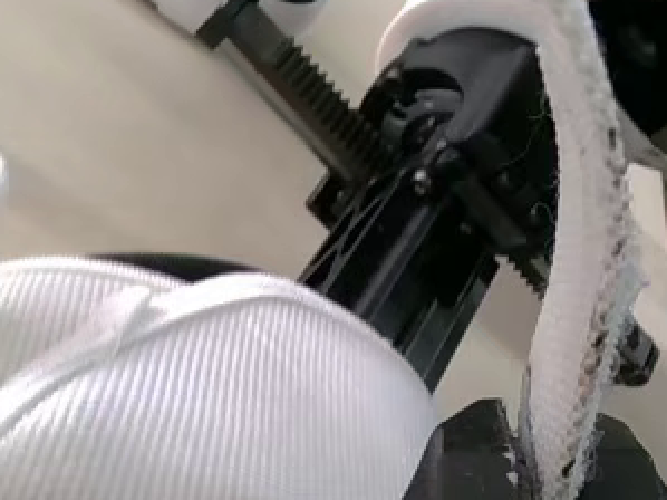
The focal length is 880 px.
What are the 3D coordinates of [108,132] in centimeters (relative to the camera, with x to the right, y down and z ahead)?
(-5.5, -2.8, 23.2)

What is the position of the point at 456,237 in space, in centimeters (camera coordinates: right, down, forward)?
(2.4, -0.2, 17.3)

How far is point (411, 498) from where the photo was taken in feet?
0.241

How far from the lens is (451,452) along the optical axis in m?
0.079

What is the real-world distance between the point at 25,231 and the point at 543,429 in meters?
0.147

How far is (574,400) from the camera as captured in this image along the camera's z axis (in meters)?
0.070

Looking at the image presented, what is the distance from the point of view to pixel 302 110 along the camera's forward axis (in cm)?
18.7

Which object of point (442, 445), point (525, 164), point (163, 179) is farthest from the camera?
point (163, 179)

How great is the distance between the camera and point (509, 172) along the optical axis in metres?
0.164

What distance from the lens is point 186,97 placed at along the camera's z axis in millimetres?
264

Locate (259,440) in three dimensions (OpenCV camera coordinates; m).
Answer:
(-0.009, 0.025, 0.113)

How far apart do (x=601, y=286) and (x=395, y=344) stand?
94mm

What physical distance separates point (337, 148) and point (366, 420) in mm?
74

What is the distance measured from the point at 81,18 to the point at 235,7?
9.5 centimetres

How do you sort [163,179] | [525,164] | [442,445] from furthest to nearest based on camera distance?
[163,179], [525,164], [442,445]

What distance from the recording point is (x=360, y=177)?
0.189 meters

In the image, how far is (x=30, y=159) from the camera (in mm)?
210

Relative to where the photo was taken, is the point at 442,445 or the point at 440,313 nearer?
the point at 442,445

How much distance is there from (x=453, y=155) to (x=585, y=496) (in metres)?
0.104

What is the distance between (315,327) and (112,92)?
0.422 feet

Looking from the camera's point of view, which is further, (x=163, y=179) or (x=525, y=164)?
(x=163, y=179)

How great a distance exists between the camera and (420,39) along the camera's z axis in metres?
0.194
